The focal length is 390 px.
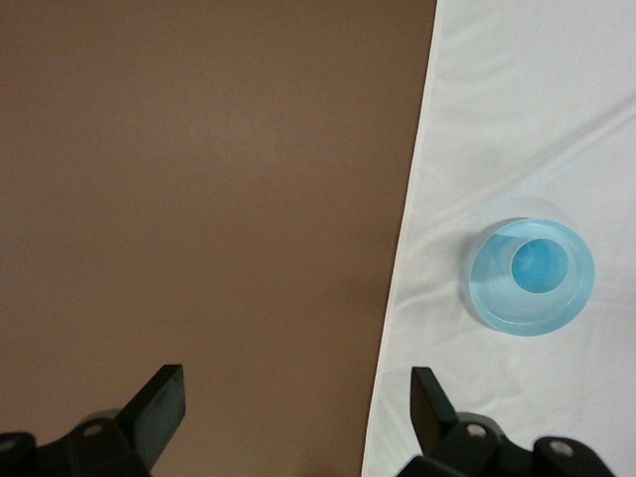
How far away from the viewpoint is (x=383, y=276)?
613 millimetres

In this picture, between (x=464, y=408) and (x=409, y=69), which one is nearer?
(x=409, y=69)

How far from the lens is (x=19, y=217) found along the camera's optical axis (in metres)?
0.633

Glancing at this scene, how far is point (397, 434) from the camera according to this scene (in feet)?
2.165

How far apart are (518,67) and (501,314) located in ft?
1.217

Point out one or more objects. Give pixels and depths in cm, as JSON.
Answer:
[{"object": "plate", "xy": [496, 299], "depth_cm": 60.2}, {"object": "cup", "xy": [539, 266], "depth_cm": 57.2}]

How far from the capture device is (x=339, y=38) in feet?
1.832

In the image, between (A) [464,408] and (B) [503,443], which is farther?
(A) [464,408]

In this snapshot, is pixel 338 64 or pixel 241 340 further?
pixel 241 340

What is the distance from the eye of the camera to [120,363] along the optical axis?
667 mm

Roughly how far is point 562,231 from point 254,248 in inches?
18.72

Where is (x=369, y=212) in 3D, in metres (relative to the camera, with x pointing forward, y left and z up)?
(0.598, -0.074, 0.047)

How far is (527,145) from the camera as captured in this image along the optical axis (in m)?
0.567

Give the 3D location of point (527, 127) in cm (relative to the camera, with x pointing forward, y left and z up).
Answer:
(56.3, -30.4, 17.0)

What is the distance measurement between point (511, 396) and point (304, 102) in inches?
22.76

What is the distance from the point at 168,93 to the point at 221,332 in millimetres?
389

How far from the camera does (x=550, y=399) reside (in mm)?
630

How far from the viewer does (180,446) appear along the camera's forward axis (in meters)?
0.688
